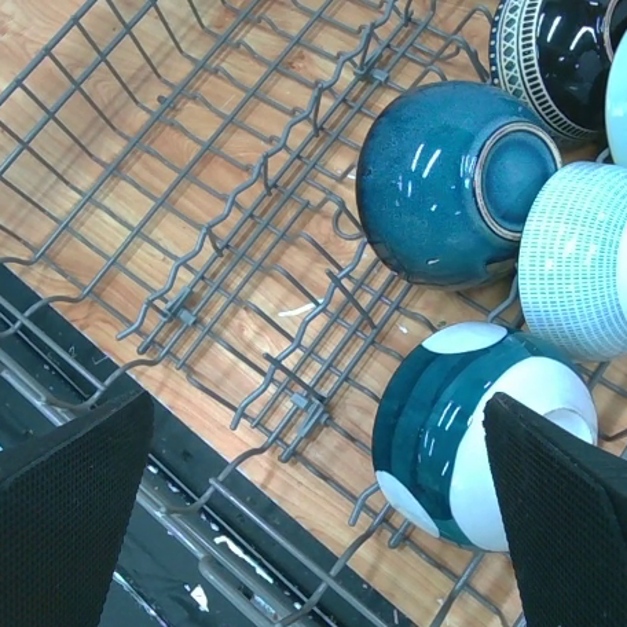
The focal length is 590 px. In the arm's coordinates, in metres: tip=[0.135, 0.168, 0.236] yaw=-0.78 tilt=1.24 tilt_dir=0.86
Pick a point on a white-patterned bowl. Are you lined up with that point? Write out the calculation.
White-patterned bowl: at (601, 260)
Spot straight below the gripper: (386, 471)
Gap right in the image ≈ 0.107 m
Gap up in the image ≈ 0.094 m
Image right, in the arm's axes = (cos(yaw), sin(yaw)) = (cos(-0.78), sin(-0.78)) = (0.711, -0.703)
Image up, in the arm's axes = (-sin(yaw), cos(yaw)) = (0.703, 0.711)
Move = gap right × image right + gap up × image up = 0.107 × (0.711, -0.703) + 0.094 × (0.703, 0.711) = (0.142, -0.008) m
Target = tip + move = (0.135, 0.168) + (0.142, -0.008) = (0.277, 0.160) m
Length of the move = √(0.142² + (-0.008)²) = 0.142 m
Lined up (within 0.02 m)? 0.142 ≥ 0.02, so no
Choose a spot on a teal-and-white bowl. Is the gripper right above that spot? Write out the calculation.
Teal-and-white bowl: at (455, 426)
Spot straight below the gripper: (386, 471)
Gap right in the image ≈ 0.034 m
Gap up in the image ≈ 0.015 m
Image right, in the arm's axes = (cos(yaw), sin(yaw)) = (cos(-0.78), sin(-0.78)) = (0.711, -0.703)
Image up, in the arm's axes = (-sin(yaw), cos(yaw)) = (0.703, 0.711)
Move = gap right × image right + gap up × image up = 0.034 × (0.711, -0.703) + 0.015 × (0.703, 0.711) = (0.035, -0.013) m
Target = tip + move = (0.135, 0.168) + (0.035, -0.013) = (0.170, 0.155) m
Length of the move = √(0.035² + (-0.013)²) = 0.037 m
Lined up (within 0.02 m)? 0.037 ≥ 0.02, so no
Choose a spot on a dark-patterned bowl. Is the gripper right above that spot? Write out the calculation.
Dark-patterned bowl: at (552, 47)
Spot straight below the gripper: (386, 471)
Gap right in the image ≈ 0.102 m
Gap up in the image ≈ 0.230 m
Image right, in the arm's axes = (cos(yaw), sin(yaw)) = (cos(-0.78), sin(-0.78)) = (0.711, -0.703)
Image up, in the arm's axes = (-sin(yaw), cos(yaw)) = (0.703, 0.711)
Move = gap right × image right + gap up × image up = 0.102 × (0.711, -0.703) + 0.230 × (0.703, 0.711) = (0.234, 0.092) m
Target = tip + move = (0.135, 0.168) + (0.234, 0.092) = (0.369, 0.260) m
Length of the move = √(0.234² + 0.092²) = 0.251 m
Lined up (within 0.02 m)? 0.251 ≥ 0.02, so no
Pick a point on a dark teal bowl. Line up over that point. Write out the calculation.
Dark teal bowl: at (437, 179)
Spot straight below the gripper: (386, 471)
Gap right in the image ≈ 0.033 m
Gap up in the image ≈ 0.140 m
Image right, in the arm's axes = (cos(yaw), sin(yaw)) = (cos(-0.78), sin(-0.78)) = (0.711, -0.703)
Image up, in the arm's axes = (-sin(yaw), cos(yaw)) = (0.703, 0.711)
Move = gap right × image right + gap up × image up = 0.033 × (0.711, -0.703) + 0.140 × (0.703, 0.711) = (0.122, 0.076) m
Target = tip + move = (0.135, 0.168) + (0.122, 0.076) = (0.257, 0.244) m
Length of the move = √(0.122² + 0.076²) = 0.144 m
Lined up before moving (within 0.02 m)? 0.144 ≥ 0.02, so no
